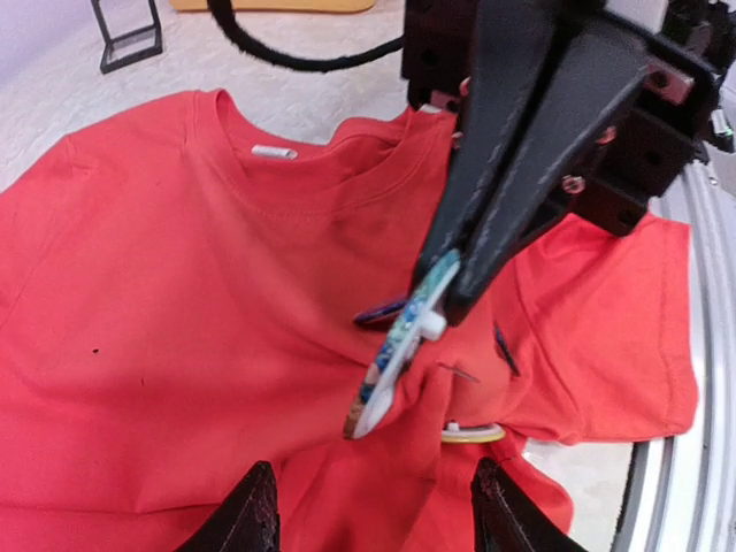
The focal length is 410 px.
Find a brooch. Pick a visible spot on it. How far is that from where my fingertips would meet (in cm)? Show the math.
Where the fingertips would meet: at (374, 477), depth ~ 9.4 cm
Brooch: at (397, 345), depth ~ 6.7 cm
Ahead = object depth - fingertip depth = 6.7 - 9.4 = -2.7 cm
Right of the fingertips ~ 0.3 cm
Down from the fingertips ~ -3.9 cm
Total distance = sqrt(ahead**2 + right**2 + down**2) = sqrt((-2.7)**2 + 0.3**2 + (-3.9)**2) = 4.8 cm
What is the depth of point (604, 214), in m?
0.125
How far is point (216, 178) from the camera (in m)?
0.228
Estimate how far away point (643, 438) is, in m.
0.153
